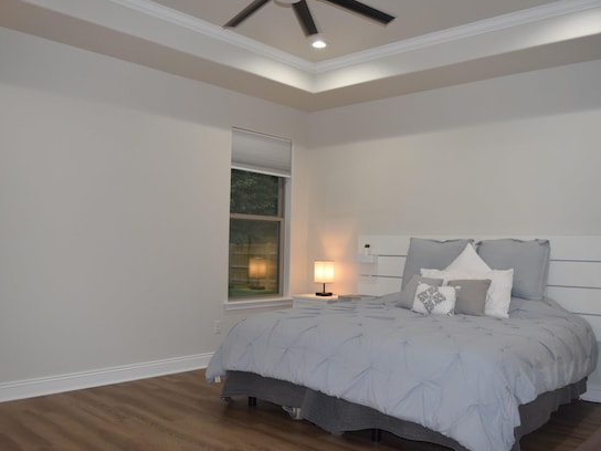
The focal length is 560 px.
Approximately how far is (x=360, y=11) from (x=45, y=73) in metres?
2.43

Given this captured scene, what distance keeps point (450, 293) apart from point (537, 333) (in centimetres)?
76

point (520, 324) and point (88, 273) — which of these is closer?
point (520, 324)

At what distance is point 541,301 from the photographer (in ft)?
13.5

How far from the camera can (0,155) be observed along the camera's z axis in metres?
3.99

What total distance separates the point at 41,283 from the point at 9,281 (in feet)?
0.72

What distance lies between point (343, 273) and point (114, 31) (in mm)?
3166

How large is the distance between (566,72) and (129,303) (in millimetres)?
4002

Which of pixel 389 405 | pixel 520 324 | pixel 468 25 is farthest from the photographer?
pixel 468 25

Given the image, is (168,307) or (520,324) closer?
(520,324)

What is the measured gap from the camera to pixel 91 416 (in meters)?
3.58

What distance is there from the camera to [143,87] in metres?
4.81

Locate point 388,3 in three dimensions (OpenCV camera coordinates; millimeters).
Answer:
(627, -1579, 3992)

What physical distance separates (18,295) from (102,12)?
2069 millimetres

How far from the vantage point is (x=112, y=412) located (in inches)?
144

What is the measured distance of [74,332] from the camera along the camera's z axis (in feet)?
14.2

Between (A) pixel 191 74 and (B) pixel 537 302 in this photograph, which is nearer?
(B) pixel 537 302

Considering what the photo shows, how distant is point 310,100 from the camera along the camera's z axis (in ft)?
18.8

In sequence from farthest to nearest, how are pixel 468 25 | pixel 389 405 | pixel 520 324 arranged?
pixel 468 25 > pixel 520 324 > pixel 389 405

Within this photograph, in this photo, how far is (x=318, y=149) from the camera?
20.3 feet

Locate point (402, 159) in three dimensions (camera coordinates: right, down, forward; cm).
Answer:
(100, -64, 545)

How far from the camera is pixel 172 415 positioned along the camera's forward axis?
3.62 meters

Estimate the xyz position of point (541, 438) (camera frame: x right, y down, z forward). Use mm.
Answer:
(1407, 1239, 3229)
